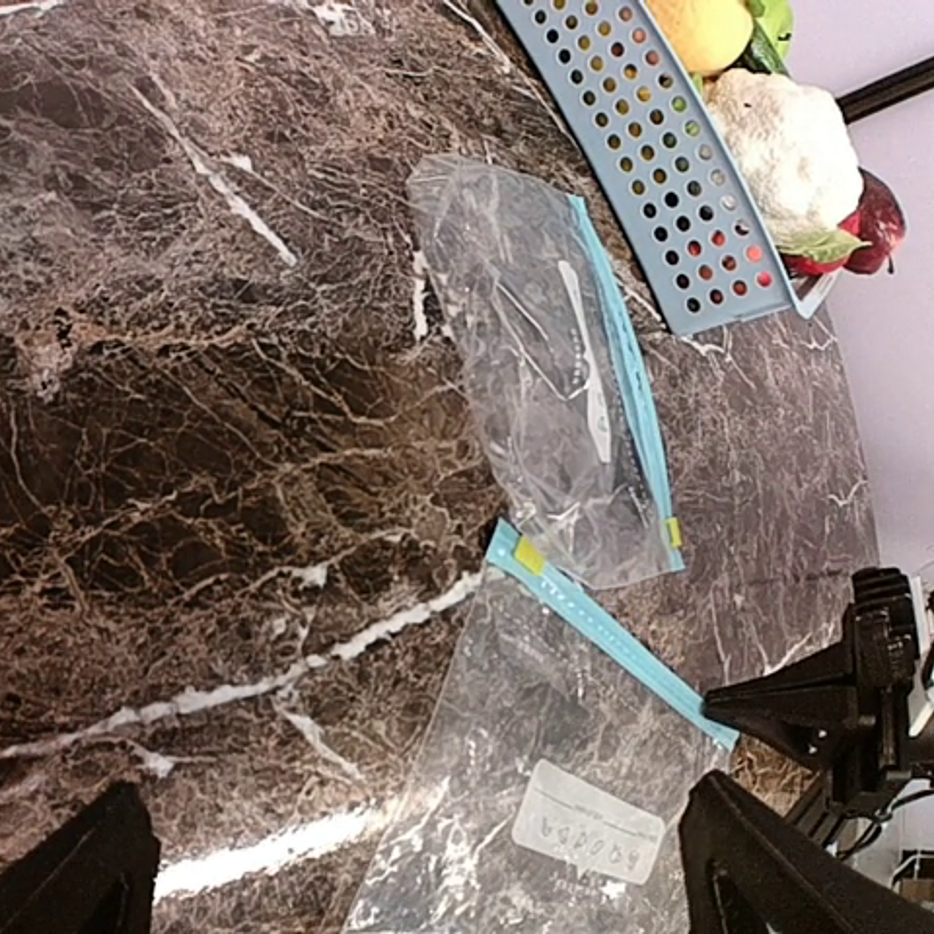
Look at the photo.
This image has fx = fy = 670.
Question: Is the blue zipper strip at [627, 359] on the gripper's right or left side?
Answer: That's right.

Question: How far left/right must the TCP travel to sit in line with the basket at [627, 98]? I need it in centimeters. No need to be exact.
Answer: Something like 12 cm to the right.

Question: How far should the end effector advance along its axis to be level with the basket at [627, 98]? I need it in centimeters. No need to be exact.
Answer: 31 cm.

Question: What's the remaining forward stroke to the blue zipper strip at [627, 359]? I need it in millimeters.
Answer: Roughly 248 mm ahead of the tips.

